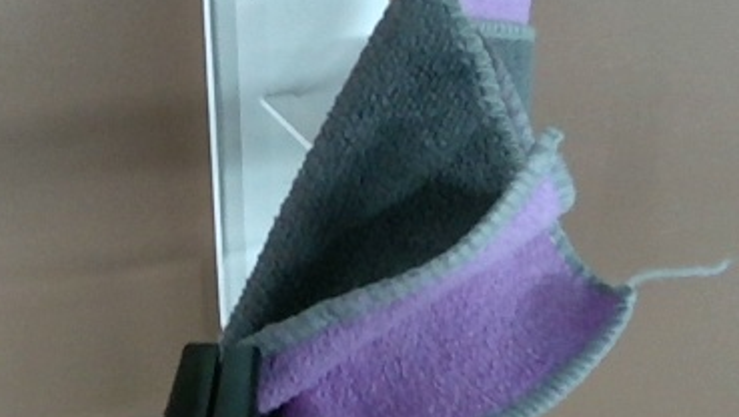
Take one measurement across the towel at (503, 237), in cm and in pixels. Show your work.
Real span ≈ 8.1 cm
Endpoints: (317, 140), (631, 304)
Span in the image = √((631 - 317)² + (304 - 140)²) = 354 px
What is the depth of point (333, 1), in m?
0.335
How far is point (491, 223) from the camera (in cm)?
16.0
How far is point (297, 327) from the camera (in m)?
0.153
